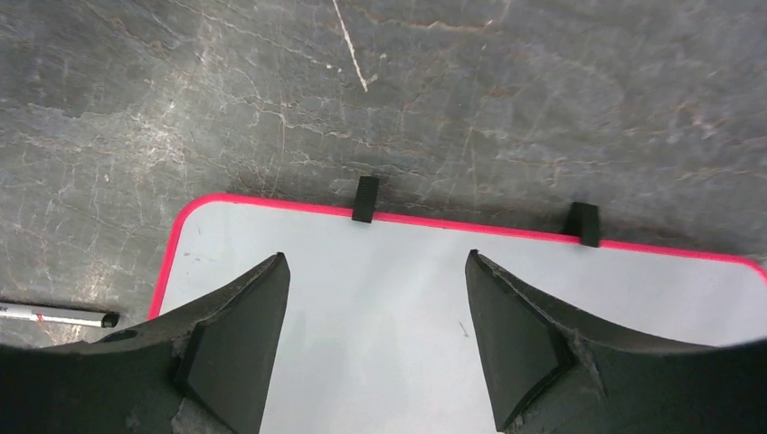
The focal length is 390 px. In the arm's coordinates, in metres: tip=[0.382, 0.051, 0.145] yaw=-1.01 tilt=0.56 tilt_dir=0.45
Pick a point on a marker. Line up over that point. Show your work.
Marker: at (20, 311)
Spot straight below the gripper: (367, 188)
Error right in the image ≈ -0.263 m
Error up in the image ≈ -0.098 m
Image right, in the arm's axes = (cos(yaw), sin(yaw)) = (cos(-1.01), sin(-1.01)) = (0.532, -0.847)
Image up, in the arm's axes = (-sin(yaw), cos(yaw)) = (0.847, 0.532)
Move = error right × image right + error up × image up = -0.263 × (0.532, -0.847) + (-0.098) × (0.847, 0.532) = (-0.223, 0.171) m
Target = tip + move = (0.382, 0.051) + (-0.223, 0.171) = (0.159, 0.222) m
Distance to move = √((-0.223)² + 0.171²) = 0.281 m
Already lined up (within 0.02 m)? 0.281 ≥ 0.02, so no
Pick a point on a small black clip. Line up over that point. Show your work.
Small black clip: at (363, 208)
Spot straight below the gripper: (367, 188)
Error right in the image ≈ -0.004 m
Error up in the image ≈ -0.012 m
Image right, in the arm's axes = (cos(yaw), sin(yaw)) = (cos(-1.01), sin(-1.01)) = (0.532, -0.847)
Image up, in the arm's axes = (-sin(yaw), cos(yaw)) = (0.847, 0.532)
Move = error right × image right + error up × image up = -0.004 × (0.532, -0.847) + (-0.012) × (0.847, 0.532) = (-0.012, -0.003) m
Target = tip + move = (0.382, 0.051) + (-0.012, -0.003) = (0.370, 0.048) m
Distance to move = √((-0.012)² + (-0.003)²) = 0.012 m
Already lined up (within 0.02 m)? 0.012 < 0.02, so yes
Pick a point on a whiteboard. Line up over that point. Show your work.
Whiteboard: at (376, 372)
Spot straight below the gripper: (367, 188)
Error right in the image ≈ 0.002 m
Error up in the image ≈ -0.102 m
Image right, in the arm's axes = (cos(yaw), sin(yaw)) = (cos(-1.01), sin(-1.01)) = (0.532, -0.847)
Image up, in the arm's axes = (-sin(yaw), cos(yaw)) = (0.847, 0.532)
Move = error right × image right + error up × image up = 0.002 × (0.532, -0.847) + (-0.102) × (0.847, 0.532) = (-0.085, -0.056) m
Target = tip + move = (0.382, 0.051) + (-0.085, -0.056) = (0.297, -0.005) m
Distance to move = √((-0.085)² + (-0.056)²) = 0.102 m
Already lined up (within 0.02 m)? 0.102 ≥ 0.02, so no
